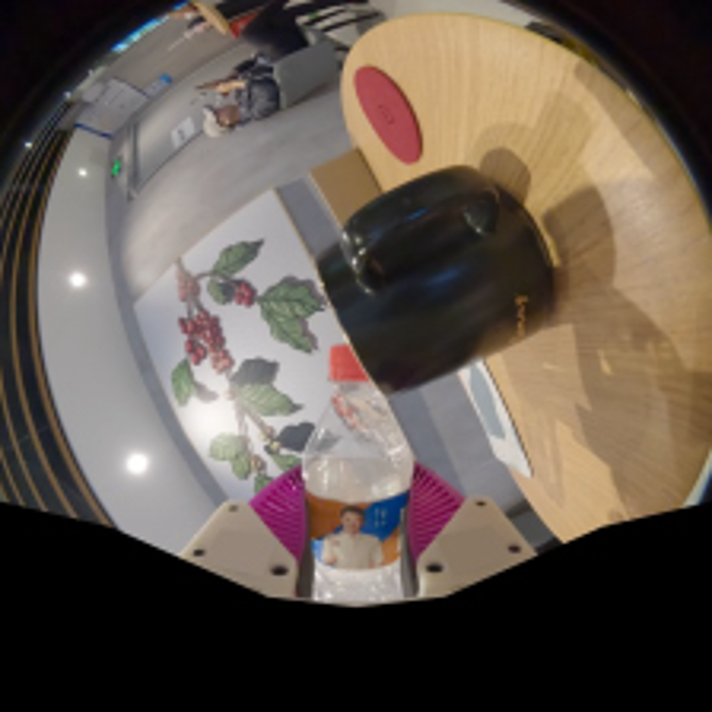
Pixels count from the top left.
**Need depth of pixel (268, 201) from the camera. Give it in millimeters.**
approx. 1253 mm

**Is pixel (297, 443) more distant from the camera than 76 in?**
no

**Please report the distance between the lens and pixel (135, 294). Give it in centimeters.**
approx. 143.3 cm

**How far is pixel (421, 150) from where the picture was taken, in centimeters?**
approx. 16.9 cm

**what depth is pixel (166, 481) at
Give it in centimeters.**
approx. 133.0 cm

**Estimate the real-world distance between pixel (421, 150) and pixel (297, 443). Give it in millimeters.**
approx. 1415 mm

